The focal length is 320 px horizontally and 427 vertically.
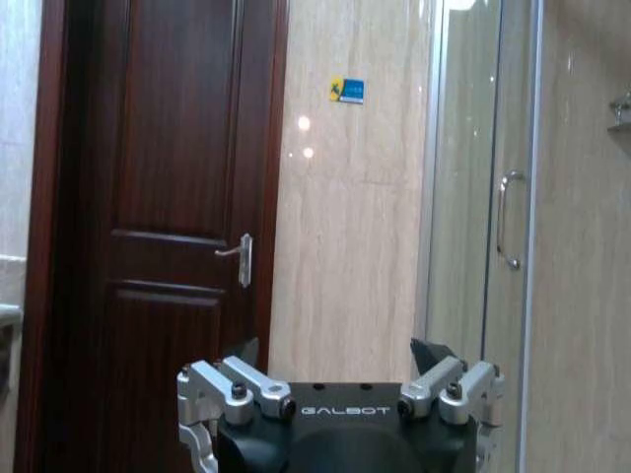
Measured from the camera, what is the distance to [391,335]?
1.102 m

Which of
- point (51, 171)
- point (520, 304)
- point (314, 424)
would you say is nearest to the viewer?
point (314, 424)

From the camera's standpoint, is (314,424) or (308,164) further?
(308,164)

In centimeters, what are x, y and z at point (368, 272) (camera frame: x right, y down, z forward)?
(17.2, 8.0, 110.6)

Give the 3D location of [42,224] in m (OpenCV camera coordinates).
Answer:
(-0.932, -0.044, 1.073)

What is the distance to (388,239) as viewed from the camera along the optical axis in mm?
1110

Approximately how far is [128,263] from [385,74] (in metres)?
1.068

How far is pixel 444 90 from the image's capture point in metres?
1.076

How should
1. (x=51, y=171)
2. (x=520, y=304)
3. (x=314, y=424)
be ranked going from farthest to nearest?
(x=51, y=171)
(x=520, y=304)
(x=314, y=424)

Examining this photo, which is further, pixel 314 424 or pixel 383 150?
pixel 383 150

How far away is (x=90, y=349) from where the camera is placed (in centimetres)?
116.8

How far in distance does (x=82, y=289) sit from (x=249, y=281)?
2.026 feet

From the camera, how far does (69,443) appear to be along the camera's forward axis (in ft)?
3.780

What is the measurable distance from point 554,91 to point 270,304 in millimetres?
1161

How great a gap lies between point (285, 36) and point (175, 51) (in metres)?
0.436

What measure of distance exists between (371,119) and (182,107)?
2.306 feet

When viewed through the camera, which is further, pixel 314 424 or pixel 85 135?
pixel 85 135

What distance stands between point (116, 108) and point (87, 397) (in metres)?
0.810

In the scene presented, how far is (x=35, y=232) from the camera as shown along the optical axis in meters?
1.070

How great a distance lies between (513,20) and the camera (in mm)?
699

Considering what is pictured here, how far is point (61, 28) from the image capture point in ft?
3.565

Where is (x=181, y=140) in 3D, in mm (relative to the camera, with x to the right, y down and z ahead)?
(-513, -285, 1199)

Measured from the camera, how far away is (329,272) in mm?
1104
